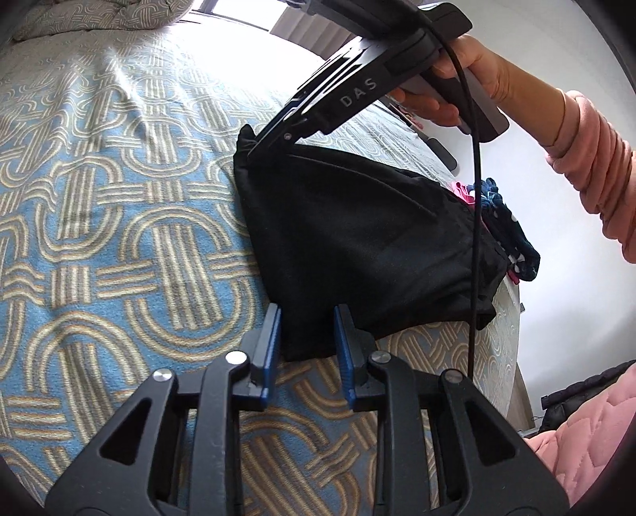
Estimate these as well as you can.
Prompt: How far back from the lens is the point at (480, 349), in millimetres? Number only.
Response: 230

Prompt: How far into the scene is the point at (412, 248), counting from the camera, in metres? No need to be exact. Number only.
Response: 0.21

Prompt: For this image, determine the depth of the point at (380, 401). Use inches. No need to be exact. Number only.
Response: 3

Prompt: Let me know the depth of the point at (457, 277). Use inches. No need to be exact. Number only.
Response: 8

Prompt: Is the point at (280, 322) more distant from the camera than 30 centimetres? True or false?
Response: False

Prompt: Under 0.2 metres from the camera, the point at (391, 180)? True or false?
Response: False

